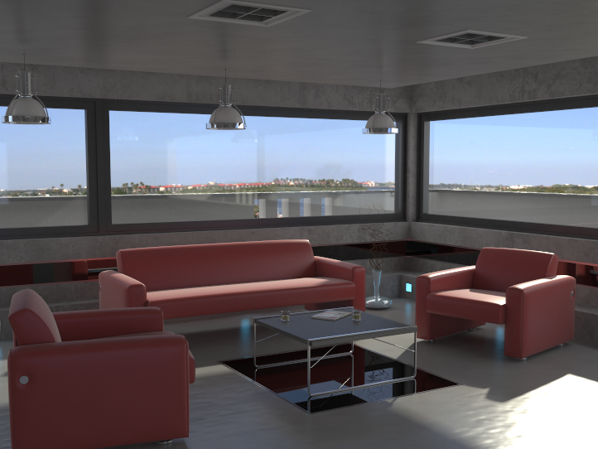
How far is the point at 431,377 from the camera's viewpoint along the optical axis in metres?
6.00

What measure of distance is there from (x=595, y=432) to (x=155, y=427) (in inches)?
111

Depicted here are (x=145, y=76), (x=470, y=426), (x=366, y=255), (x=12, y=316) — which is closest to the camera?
(x=12, y=316)

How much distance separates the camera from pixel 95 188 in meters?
8.09

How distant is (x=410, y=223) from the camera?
10.1 meters

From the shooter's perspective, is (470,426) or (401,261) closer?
(470,426)

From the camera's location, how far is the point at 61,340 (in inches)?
205

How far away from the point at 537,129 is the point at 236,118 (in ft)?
11.8

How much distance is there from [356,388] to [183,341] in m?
1.74

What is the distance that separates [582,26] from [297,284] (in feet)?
12.3

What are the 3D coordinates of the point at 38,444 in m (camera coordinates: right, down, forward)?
(-1.51, 1.27, 4.25)

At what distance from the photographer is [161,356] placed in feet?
14.6

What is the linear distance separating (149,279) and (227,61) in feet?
7.80

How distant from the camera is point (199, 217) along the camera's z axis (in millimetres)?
8771

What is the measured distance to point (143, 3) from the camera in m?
4.21

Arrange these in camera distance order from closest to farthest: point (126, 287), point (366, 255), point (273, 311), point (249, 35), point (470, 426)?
point (470, 426)
point (249, 35)
point (126, 287)
point (273, 311)
point (366, 255)

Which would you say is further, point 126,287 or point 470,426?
point 126,287

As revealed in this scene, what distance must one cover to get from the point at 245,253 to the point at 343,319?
6.83 feet

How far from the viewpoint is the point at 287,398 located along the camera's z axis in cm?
547

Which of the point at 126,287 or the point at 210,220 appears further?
the point at 210,220

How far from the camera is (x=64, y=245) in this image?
7880mm

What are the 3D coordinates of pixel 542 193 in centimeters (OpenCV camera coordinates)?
(277, -35, 830)

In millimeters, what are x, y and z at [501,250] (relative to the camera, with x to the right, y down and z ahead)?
(2068, 267, 7473)
